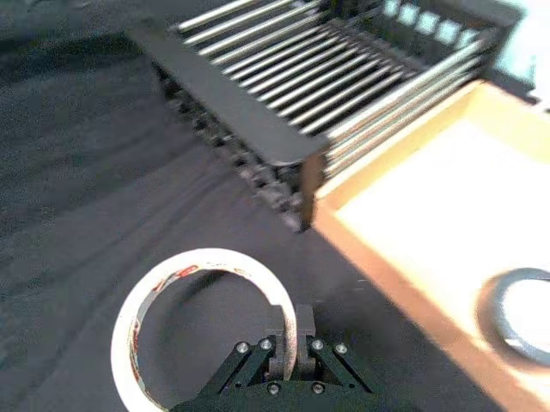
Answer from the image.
Input: Report the depth value at point (216,307). I need it in mm. Answer in JSON.
Output: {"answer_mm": 233}
Input: How big is the depth gap between point (156,31) and point (306,201)? I need it in mm. Answer in JSON.
Output: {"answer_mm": 51}
Input: Distance from camera to point (50,293): does it exceed 400 millimeters? Answer in JSON.
Output: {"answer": false}
